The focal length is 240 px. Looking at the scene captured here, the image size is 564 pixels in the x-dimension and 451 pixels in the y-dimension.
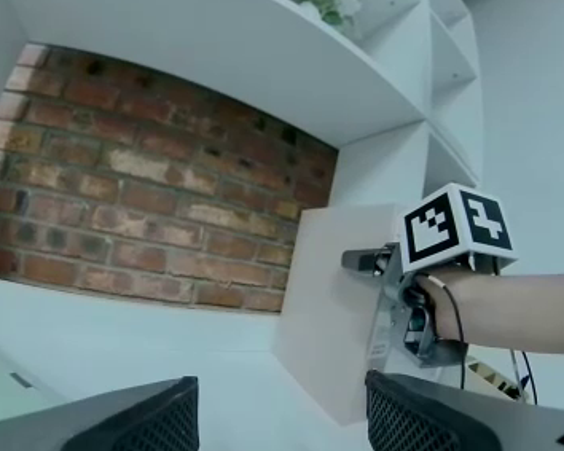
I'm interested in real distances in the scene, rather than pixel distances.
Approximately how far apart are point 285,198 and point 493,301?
1.578 ft

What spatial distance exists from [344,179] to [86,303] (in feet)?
1.83

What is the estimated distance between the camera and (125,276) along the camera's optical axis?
1.369 ft

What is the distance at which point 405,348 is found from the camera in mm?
207

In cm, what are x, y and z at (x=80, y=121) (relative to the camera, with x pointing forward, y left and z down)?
(37.2, 38.2, -21.1)

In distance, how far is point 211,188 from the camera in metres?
0.50

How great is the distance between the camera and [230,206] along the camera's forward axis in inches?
20.52

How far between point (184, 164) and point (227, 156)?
0.09 m

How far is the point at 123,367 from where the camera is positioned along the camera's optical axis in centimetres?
31.4

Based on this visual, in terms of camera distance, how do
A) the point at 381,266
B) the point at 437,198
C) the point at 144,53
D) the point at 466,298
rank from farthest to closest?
the point at 144,53, the point at 381,266, the point at 437,198, the point at 466,298

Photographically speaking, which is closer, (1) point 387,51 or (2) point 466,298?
(2) point 466,298

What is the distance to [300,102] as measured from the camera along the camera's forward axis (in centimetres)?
43.2

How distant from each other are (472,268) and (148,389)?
0.25 meters

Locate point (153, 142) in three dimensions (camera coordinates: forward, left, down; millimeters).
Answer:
(442, 253, -170)

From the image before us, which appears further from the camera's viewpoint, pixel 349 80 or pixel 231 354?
pixel 231 354

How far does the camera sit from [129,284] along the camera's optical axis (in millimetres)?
421

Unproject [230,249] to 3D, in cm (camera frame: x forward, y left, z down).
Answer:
(52.2, 11.4, 5.2)

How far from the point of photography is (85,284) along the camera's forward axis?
37.9cm

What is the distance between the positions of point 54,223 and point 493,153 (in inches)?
40.75

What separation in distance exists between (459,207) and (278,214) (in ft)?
1.42

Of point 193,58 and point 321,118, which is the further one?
point 321,118

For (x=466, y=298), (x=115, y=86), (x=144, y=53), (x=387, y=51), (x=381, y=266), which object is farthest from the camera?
(x=387, y=51)

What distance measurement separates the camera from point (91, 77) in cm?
37.4
